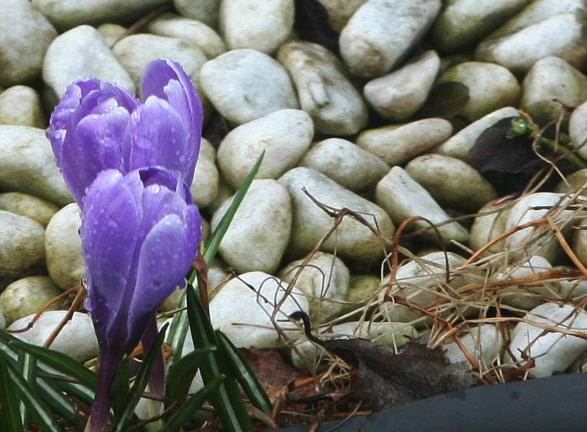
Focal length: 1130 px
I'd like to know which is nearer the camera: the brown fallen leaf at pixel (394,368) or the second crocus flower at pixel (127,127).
The second crocus flower.
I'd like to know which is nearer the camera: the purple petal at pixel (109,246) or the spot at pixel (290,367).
The purple petal at pixel (109,246).
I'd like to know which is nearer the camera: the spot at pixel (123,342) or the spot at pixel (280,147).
The spot at pixel (123,342).
